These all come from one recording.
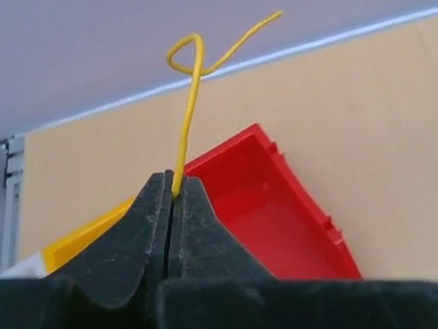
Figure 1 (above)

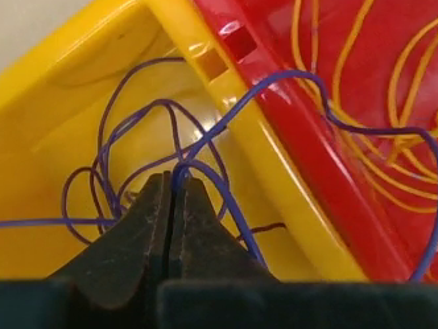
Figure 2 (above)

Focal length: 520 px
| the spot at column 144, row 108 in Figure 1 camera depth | 25 in |
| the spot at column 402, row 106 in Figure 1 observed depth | 22 in |
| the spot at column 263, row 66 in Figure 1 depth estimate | 25 in |
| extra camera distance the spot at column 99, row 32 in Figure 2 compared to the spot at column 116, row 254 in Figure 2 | 2 in |
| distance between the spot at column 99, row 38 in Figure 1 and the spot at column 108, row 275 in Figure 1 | 21 in |
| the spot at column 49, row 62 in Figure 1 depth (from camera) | 23 in |
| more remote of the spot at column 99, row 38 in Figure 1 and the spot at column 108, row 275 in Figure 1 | the spot at column 99, row 38 in Figure 1 |
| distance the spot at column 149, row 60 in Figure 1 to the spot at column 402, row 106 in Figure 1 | 11 in |
